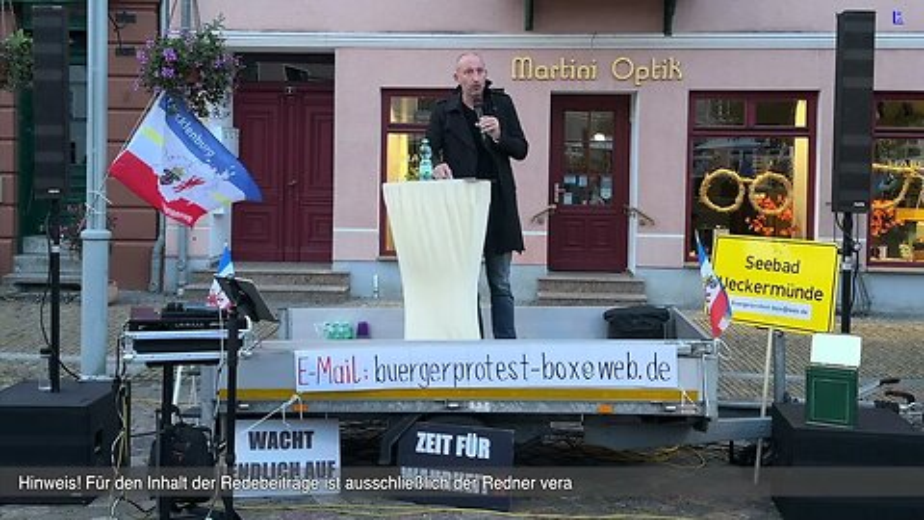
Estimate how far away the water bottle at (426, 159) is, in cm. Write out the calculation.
Endpoints: (426, 138), (425, 180)
True size ~ 26.3 cm
Apparent size = sqrt((426 - 425)**2 + (180 - 138)**2) = 42 px
Focal length ~ 1090 px
Distance = focal length * true size / apparent size = 1090 * 26.3 / 42 = 682.5 cm
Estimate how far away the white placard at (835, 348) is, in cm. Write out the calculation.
Endpoints: (810, 347), (861, 352)
True size ~ 24.9 cm
Apparent size = sqrt((861 - 810)**2 + (352 - 347)**2) = 51 px
Distance = focal length * true size / apparent size = 1090 * 24.9 / 51 = 532.2 cm
